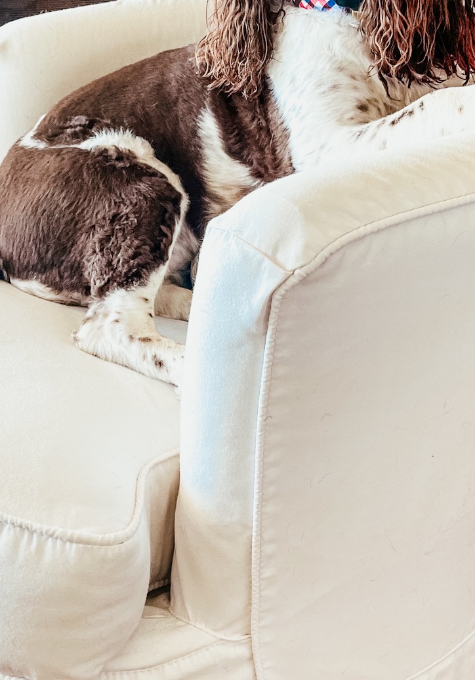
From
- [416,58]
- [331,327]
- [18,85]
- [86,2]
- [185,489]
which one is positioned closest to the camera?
[331,327]

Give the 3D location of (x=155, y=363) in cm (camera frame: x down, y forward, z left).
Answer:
(3, 125, 10)

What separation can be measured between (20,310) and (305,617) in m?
0.57

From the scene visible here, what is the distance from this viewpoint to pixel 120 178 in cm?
142

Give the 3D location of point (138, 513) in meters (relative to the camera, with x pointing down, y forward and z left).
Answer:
(0.16, 0.98, 0.09)

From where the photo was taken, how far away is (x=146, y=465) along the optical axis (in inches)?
41.2

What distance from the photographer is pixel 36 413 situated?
3.56 ft

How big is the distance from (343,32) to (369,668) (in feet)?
2.66

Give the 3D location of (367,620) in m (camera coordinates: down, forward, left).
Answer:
(0.29, 1.08, -0.13)

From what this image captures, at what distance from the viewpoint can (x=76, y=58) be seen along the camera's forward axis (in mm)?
1676

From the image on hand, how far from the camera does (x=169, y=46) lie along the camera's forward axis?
173cm

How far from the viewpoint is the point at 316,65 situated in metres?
1.37

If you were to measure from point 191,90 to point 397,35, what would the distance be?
13.1 inches

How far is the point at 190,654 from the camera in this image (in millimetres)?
1027

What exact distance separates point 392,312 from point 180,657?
41 centimetres

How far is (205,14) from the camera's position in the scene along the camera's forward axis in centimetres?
172

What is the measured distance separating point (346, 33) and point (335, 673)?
81 centimetres

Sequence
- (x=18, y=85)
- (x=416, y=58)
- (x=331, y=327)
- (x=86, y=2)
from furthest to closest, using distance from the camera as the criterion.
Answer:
1. (x=86, y=2)
2. (x=18, y=85)
3. (x=416, y=58)
4. (x=331, y=327)

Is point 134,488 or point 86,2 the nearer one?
point 134,488

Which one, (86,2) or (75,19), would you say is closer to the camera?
(75,19)

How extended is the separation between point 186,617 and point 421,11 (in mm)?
790

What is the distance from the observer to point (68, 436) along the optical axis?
41.7 inches
